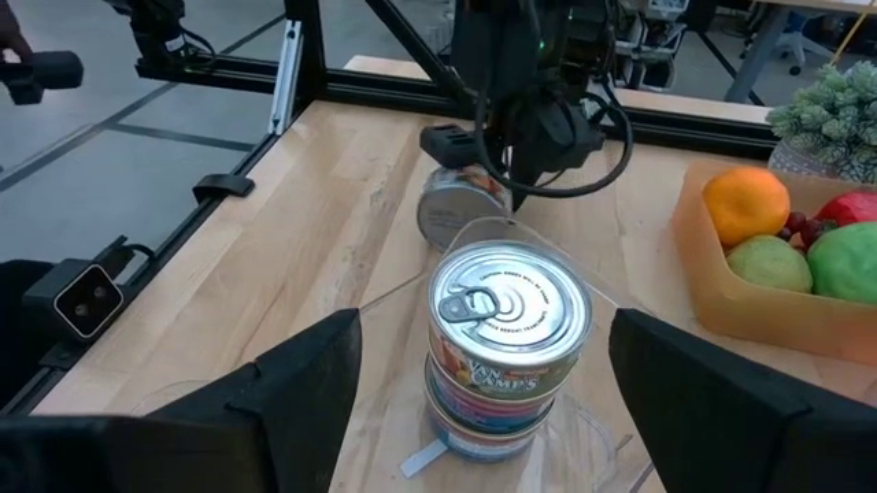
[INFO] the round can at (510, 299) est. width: 3 inches
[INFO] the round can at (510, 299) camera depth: 9 inches
